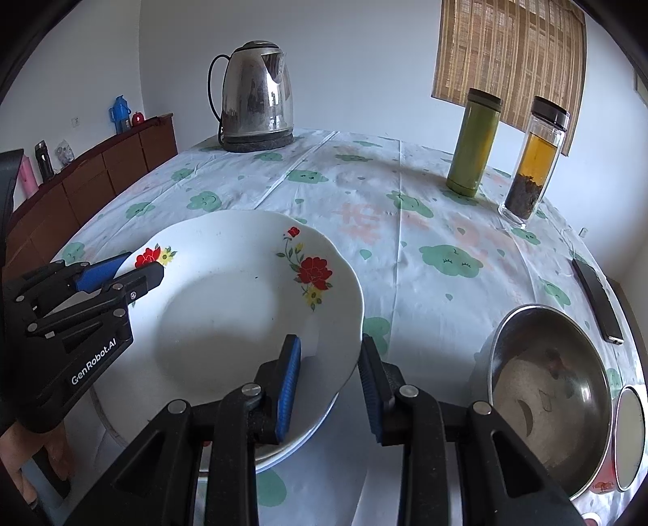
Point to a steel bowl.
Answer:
[551, 405]

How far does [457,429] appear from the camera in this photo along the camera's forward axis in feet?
0.198

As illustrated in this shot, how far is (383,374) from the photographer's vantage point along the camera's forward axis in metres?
0.085

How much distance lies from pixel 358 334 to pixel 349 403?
0.053 meters

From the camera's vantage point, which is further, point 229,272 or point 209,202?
point 209,202

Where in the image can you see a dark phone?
[597, 300]

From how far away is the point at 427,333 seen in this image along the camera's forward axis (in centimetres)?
17.3

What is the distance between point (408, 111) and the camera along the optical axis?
129.8cm

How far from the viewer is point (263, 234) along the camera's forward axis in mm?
178

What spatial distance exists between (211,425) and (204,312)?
105 mm

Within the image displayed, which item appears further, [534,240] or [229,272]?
[534,240]

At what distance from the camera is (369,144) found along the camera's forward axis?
0.502 meters

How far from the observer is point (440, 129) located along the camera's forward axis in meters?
1.318

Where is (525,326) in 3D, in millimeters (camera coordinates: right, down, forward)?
(125, 30, 117)

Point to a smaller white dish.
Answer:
(630, 437)

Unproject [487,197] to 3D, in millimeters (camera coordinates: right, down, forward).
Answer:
(293, -148, 368)

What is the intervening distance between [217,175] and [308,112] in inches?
57.72

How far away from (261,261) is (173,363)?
0.094 meters

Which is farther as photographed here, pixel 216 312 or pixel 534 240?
pixel 534 240

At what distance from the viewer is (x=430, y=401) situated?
0.068 m
